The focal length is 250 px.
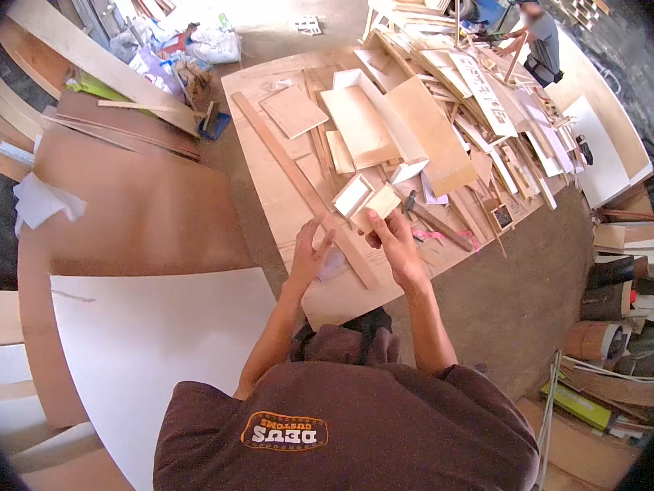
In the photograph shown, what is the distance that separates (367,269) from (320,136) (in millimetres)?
519

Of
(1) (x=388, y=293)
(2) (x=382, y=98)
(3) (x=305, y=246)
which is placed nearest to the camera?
(3) (x=305, y=246)

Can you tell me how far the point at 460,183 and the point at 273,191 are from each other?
643 millimetres

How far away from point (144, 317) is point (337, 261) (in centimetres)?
65.5

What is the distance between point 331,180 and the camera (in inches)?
33.30

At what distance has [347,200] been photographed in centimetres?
77.8

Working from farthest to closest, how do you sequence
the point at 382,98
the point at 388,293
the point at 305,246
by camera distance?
the point at 382,98
the point at 388,293
the point at 305,246

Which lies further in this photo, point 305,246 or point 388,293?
point 388,293

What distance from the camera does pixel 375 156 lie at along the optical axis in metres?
0.858

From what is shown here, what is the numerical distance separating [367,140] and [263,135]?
1.290ft

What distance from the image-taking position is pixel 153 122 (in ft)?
4.053

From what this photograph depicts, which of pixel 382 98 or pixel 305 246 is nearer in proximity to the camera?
pixel 305 246

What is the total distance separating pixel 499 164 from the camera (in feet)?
2.930

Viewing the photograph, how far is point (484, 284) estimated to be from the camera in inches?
56.40

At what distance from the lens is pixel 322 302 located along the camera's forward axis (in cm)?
72.6

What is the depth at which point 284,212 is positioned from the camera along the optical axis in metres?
0.805

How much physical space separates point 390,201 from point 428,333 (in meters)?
0.223

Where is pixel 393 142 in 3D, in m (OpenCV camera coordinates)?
(0.254, -0.387, 0.871)

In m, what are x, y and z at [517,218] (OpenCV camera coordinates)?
(0.853, -0.111, 0.877)

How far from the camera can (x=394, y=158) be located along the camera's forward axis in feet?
2.834

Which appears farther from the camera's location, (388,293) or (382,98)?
(382,98)

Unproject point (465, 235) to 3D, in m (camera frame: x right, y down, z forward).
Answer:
(0.522, -0.035, 0.842)

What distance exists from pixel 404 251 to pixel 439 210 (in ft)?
1.886
